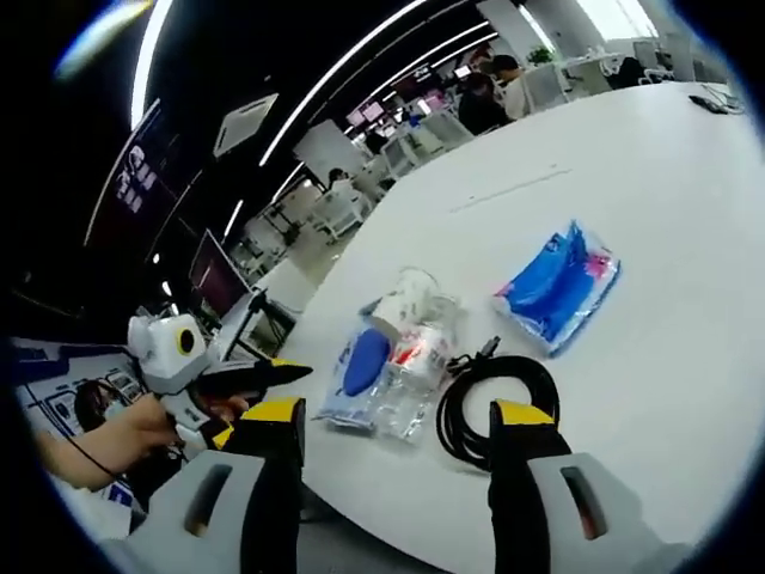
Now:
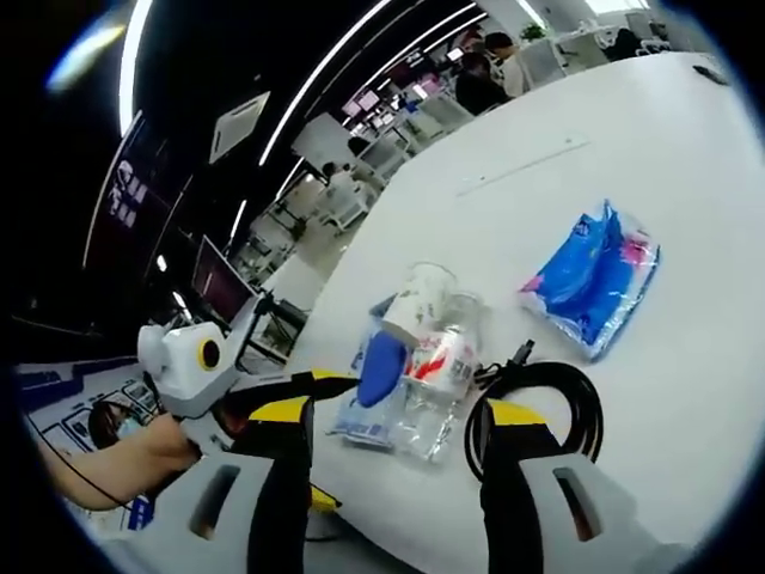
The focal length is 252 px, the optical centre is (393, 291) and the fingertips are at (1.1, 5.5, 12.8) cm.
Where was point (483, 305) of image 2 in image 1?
[460, 306]
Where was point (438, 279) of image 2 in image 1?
[422, 282]
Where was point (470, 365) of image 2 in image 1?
[444, 356]
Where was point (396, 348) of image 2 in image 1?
[381, 343]
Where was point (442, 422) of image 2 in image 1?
[418, 406]
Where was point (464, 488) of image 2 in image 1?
[437, 466]
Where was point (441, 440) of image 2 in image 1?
[416, 422]
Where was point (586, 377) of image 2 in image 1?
[545, 369]
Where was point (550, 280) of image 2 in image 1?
[519, 287]
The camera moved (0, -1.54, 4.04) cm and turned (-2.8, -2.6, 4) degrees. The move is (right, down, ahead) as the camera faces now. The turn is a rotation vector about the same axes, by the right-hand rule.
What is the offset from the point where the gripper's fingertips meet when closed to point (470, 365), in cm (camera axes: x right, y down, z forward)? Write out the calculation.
Same point in image 1: (444, 356)
Lens distortion: too large to triangulate
Estimated depth ≈ 21.2 cm
Right of the camera ≈ 6.9 cm
Down from the camera ≈ 6.6 cm
Offset = (right, down, depth) - fingertips = (6.9, 6.6, 21.2) - (1.1, 5.5, 12.8) = (5.8, 1.1, 8.4) cm
Between the fingers? no
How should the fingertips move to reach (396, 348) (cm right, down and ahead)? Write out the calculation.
Same point in image 1: (381, 343)
Lens distortion: small
With the camera's turn undone = (381, 343) rotated by (2.8, 2.6, -4) degrees = (396, 331)
Disparity in y = 331 - 348 = -17 px
Pixels from centre = 331 - 291 = 40 px
Depth = (focal length × move down - pixels from centre × move ahead) / disparity = (252 × (-1.54) - 40 × 4.04) / (-17) = (-388.08 - 161.6) / (-17) = -549.68 / (-17) = 32.3 cm
Right of the camera ≈ 0.4 cm
Down from the camera ≈ 7.5 cm
Offset = (right, down, depth) - fingertips = (0.4, 7.5, 32.3) - (1.1, 5.5, 12.8) = (-0.7, 2.0, 19.5) cm
Between the fingers? no
